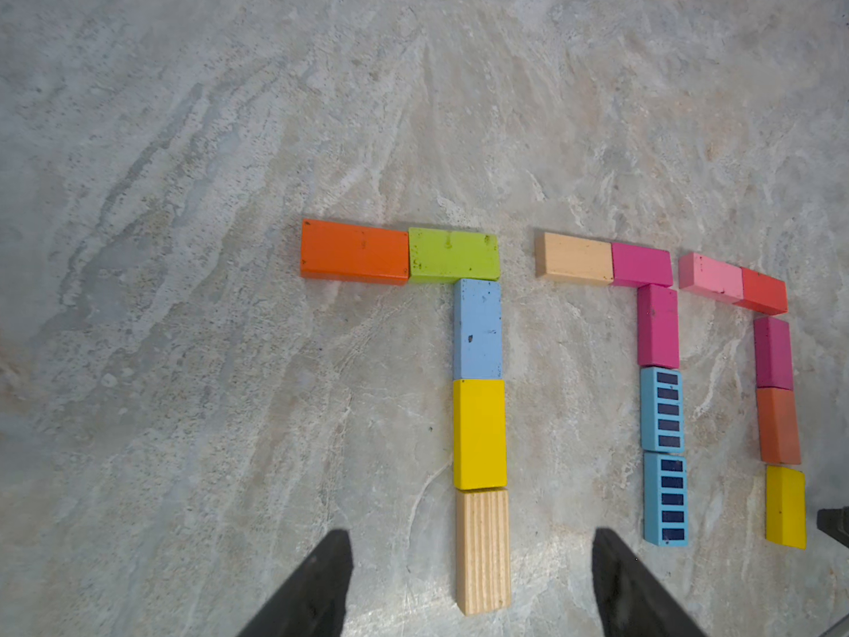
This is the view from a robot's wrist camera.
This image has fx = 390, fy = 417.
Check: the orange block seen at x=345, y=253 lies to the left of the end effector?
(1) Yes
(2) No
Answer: 1
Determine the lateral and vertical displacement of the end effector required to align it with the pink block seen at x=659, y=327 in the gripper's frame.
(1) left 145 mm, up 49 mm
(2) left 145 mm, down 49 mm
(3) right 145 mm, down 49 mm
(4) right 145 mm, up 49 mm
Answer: 3
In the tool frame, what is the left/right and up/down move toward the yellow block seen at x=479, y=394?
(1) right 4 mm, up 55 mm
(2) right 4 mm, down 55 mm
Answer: 2
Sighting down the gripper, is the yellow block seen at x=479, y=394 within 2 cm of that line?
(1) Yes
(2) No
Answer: 2
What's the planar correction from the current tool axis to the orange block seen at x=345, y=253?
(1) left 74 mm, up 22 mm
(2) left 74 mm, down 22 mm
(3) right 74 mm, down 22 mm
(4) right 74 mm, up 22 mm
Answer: 1
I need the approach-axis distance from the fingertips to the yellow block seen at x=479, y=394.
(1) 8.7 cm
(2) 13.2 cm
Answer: 2
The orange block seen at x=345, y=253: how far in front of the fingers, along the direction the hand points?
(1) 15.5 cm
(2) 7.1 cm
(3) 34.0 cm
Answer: 1
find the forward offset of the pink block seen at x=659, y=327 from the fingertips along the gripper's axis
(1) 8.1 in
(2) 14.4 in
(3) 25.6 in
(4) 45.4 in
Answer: 1
